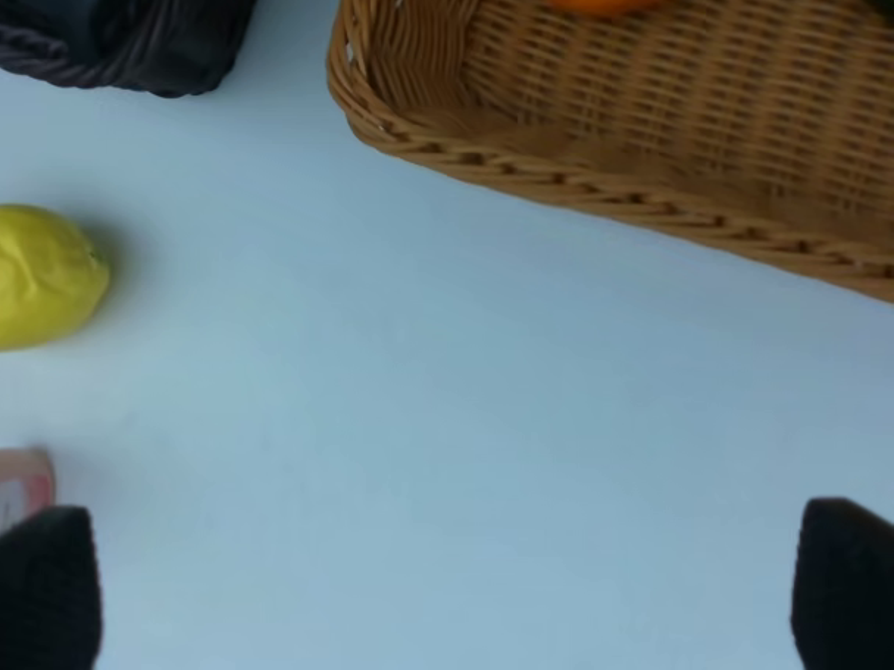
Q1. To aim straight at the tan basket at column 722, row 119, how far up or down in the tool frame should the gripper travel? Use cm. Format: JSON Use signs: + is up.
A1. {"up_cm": 1.9}

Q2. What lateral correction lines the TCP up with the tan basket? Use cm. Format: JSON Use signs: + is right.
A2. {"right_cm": 10.4}

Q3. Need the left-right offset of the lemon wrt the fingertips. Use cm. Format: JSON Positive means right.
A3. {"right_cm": -15.3}

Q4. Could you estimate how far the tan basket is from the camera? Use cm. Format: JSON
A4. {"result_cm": 32.2}

